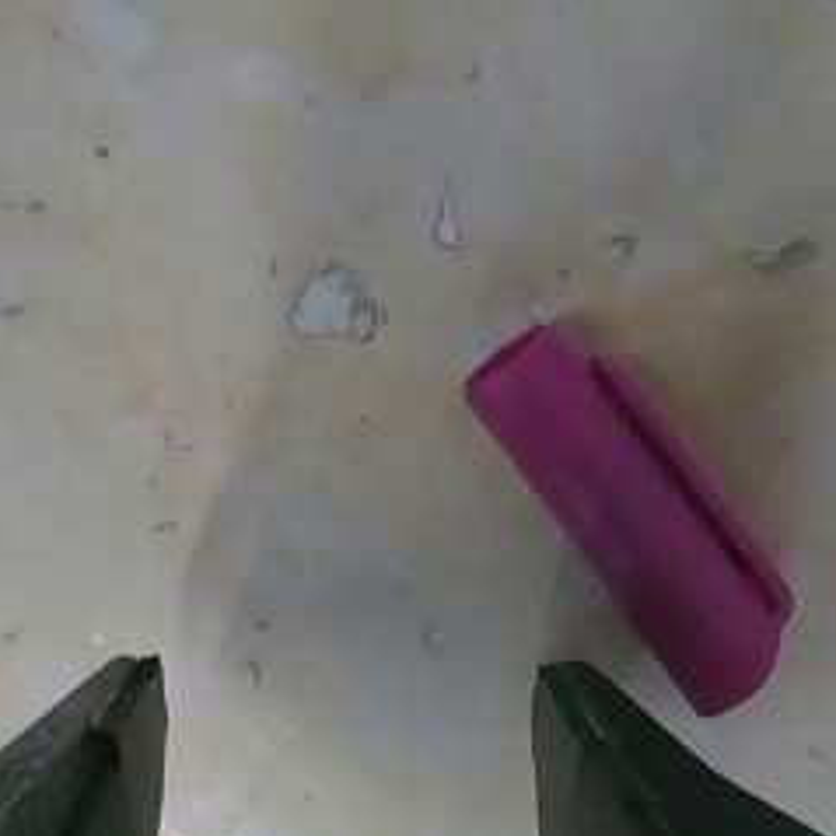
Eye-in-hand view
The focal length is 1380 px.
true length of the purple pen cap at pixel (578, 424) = 1.6 inches.
